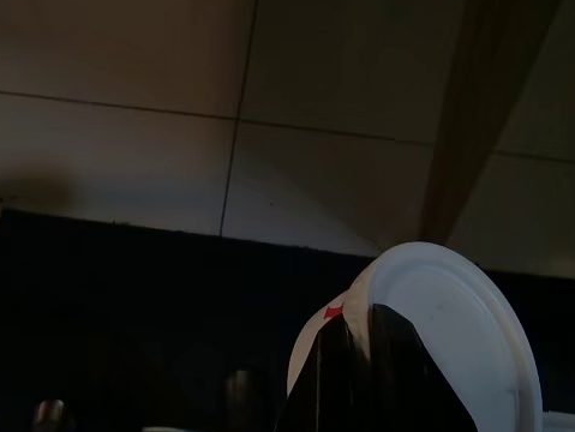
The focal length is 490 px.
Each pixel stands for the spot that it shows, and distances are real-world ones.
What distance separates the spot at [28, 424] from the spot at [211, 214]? 365 mm
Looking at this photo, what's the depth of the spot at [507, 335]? 150 mm
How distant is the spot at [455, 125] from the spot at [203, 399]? 490 mm
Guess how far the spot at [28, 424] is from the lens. 654 mm
